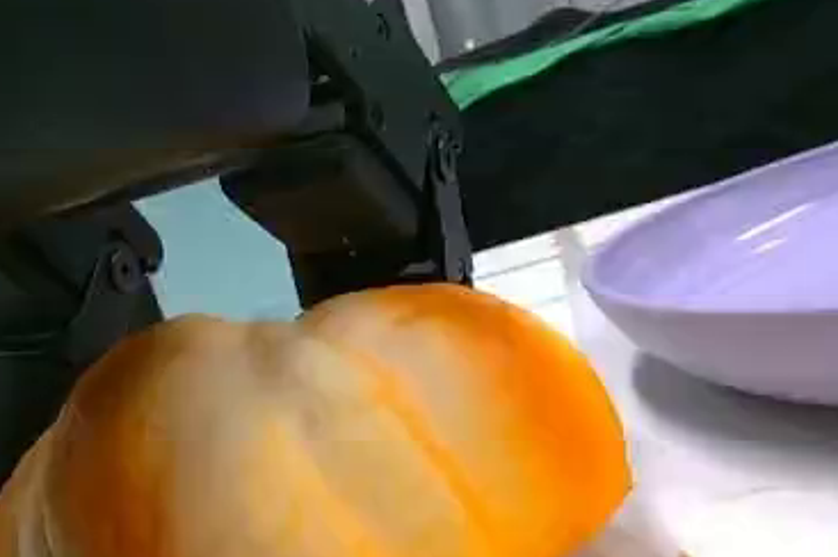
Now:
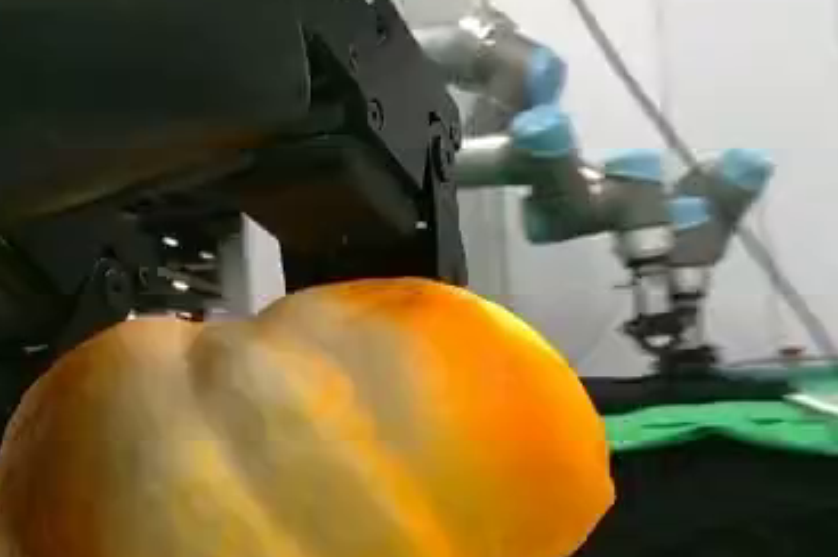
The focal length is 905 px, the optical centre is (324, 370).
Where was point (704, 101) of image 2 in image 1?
out of view
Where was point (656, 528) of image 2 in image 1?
[765, 86]
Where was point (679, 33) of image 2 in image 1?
out of view
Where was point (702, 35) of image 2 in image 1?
out of view
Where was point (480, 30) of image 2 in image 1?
out of view
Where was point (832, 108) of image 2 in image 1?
out of view
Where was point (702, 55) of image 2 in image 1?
out of view
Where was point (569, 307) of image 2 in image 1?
out of view
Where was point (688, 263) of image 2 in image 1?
out of view
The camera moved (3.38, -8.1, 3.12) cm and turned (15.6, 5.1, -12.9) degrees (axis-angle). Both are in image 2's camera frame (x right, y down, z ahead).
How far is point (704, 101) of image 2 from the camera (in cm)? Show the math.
In image 1: out of view, so can't triangulate
Depth by eye: about 193.7 cm
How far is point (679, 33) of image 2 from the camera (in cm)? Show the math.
In image 1: out of view, so can't triangulate
Depth by eye: about 194.0 cm
